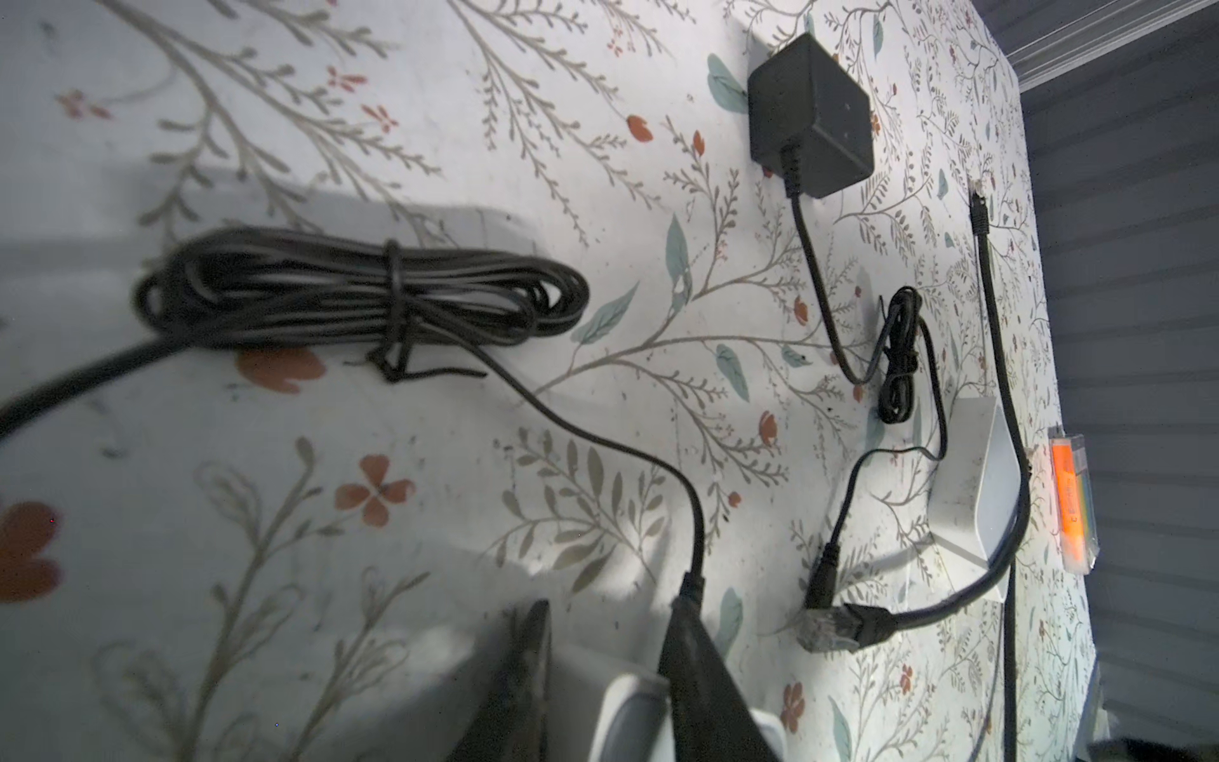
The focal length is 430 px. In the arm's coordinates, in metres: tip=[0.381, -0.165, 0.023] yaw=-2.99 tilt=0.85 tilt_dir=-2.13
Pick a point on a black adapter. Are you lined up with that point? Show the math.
Black adapter: pixel (810, 109)
Going straight down, the gripper lands at: (575, 611)
Gap right in the picture ~ 0.078 m
Gap up in the picture ~ 0.144 m
Picture right, in the arm's axes = (cos(yaw), sin(yaw)) = (cos(-2.99), sin(-2.99)) = (-0.989, -0.151)
Picture up, in the arm's axes = (-sin(yaw), cos(yaw)) = (0.151, -0.989)
Move = gap right * picture right + gap up * picture up = 0.078 * (-0.989, -0.151) + 0.144 * (0.151, -0.989) = (-0.055, -0.154) m
Target = tip + move = (0.381, -0.165) + (-0.055, -0.154) = (0.326, -0.319) m
Length of the move = sqrt((-0.055)**2 + (-0.154)**2) = 0.164 m
Lined up (within 0.02 m)? 0.164 >= 0.02, so no
